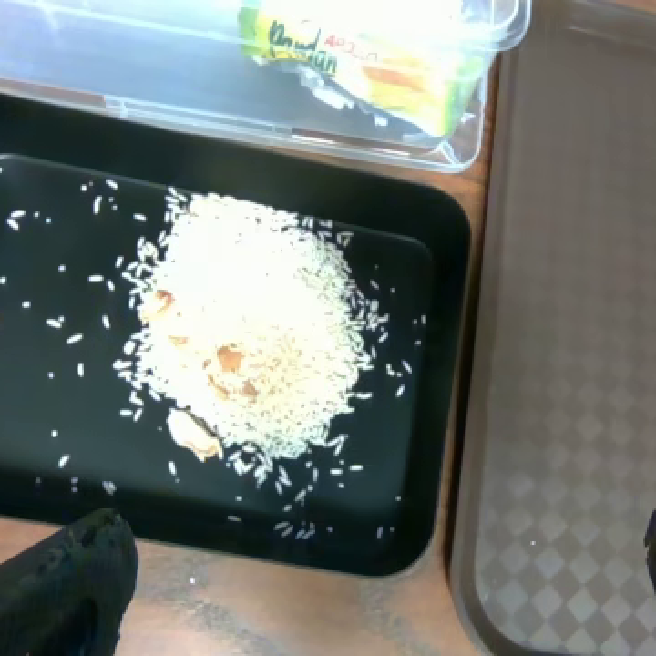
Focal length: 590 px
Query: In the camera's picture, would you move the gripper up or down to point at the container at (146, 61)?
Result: up
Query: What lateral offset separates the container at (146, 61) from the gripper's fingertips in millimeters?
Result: left: 126
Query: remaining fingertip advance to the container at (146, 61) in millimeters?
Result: 266
